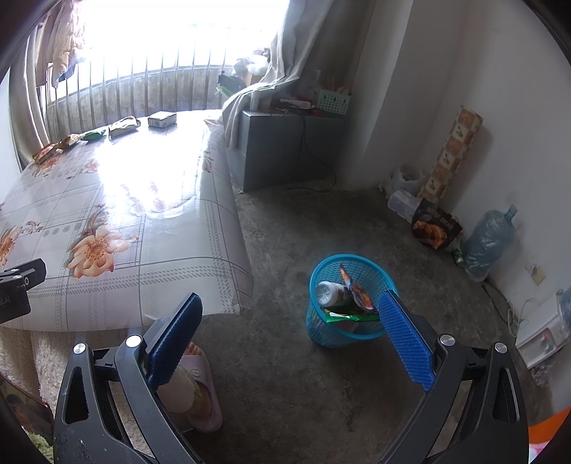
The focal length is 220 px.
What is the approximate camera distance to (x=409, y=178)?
1364 mm

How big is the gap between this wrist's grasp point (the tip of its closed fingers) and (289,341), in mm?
575

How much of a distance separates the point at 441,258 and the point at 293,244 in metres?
0.870

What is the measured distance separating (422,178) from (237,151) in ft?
3.895

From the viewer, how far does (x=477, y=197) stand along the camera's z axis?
103.1 centimetres

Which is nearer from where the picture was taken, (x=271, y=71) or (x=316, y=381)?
(x=316, y=381)

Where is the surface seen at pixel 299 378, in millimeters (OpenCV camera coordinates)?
(21, 413, 546)

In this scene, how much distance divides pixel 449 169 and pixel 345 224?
76.9 cm

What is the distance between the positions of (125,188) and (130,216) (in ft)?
0.252

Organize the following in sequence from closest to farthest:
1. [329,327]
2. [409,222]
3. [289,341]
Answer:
[329,327]
[289,341]
[409,222]

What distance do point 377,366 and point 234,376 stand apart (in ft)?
1.502

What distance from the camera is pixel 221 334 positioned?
1.953ft

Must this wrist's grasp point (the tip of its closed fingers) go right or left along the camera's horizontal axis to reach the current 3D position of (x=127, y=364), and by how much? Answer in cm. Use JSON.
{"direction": "left", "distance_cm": 5.9}

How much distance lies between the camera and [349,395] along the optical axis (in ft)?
1.712

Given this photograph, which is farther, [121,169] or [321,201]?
[321,201]

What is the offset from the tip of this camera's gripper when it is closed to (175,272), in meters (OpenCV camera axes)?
(-0.120, 0.000, 0.070)

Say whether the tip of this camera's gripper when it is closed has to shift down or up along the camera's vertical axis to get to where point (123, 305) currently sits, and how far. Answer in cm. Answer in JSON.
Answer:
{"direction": "down", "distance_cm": 3.1}

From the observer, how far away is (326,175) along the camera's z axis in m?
1.351

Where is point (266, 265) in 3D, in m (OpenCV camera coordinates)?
(-0.096, 0.110, 0.817)

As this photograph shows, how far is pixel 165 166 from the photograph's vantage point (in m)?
0.322

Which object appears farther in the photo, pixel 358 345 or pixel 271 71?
pixel 271 71

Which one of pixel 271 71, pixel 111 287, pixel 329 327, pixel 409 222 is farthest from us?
pixel 409 222

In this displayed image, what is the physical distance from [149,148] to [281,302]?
0.603 metres

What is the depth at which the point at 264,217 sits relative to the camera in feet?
3.290

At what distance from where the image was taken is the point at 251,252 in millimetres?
846

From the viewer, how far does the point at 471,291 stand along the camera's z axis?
2.994ft

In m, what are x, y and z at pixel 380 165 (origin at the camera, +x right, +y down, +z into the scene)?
(0.583, -0.470, 1.313)
